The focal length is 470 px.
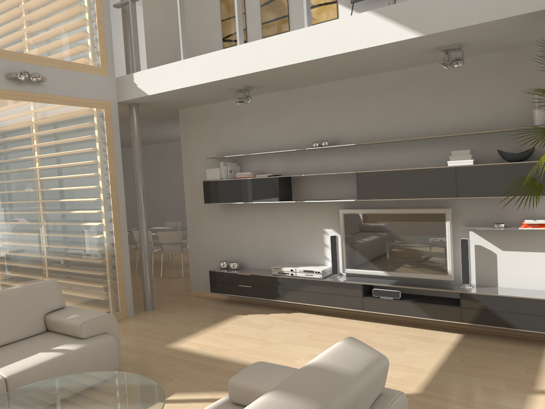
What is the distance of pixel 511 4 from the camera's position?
337 centimetres

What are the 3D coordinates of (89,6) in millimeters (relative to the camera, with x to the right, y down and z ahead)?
(-2162, -2338, 5581)

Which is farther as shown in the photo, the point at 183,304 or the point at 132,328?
the point at 183,304

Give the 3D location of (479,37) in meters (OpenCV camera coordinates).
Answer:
(1.69, -1.37, 3.87)

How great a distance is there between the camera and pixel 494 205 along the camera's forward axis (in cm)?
455

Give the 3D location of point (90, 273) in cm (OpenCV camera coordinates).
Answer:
(-213, 82, 554)

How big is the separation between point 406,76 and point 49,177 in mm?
3967

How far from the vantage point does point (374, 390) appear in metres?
2.16

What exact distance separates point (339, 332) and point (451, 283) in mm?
1255

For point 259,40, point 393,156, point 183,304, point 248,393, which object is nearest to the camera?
point 248,393

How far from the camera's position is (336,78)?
520 cm

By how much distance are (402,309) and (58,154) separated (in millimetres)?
4063

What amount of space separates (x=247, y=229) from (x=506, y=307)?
3222mm

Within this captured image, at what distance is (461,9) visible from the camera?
140 inches

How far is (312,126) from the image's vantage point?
5.60m

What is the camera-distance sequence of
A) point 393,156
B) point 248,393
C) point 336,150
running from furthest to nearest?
point 336,150, point 393,156, point 248,393

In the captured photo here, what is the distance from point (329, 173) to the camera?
5189mm

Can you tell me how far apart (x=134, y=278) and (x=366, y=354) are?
687 centimetres

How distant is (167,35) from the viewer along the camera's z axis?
682 centimetres

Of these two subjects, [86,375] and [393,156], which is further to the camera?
[393,156]

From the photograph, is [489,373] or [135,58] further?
[135,58]

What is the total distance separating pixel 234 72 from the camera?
189 inches

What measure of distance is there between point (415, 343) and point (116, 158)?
4039 mm
